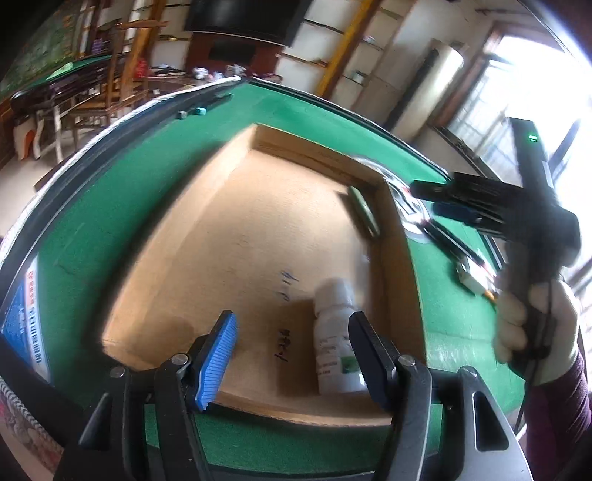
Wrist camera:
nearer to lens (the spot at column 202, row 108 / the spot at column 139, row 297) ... The spot at column 139, row 297
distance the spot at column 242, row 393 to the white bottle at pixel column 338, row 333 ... 0.066 metres
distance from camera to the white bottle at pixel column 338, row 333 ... 0.125 metres
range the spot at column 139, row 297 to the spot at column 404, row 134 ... 2.365 metres
